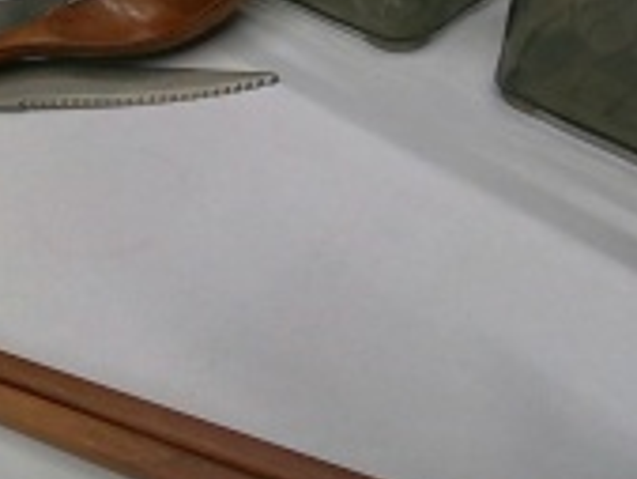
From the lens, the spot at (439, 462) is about 0.150 m away.
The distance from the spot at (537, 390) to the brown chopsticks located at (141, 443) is 0.074 m.
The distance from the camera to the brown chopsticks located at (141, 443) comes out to 0.145 m.
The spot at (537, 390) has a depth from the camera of 0.161 m.
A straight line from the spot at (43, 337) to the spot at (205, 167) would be 0.062 m long.
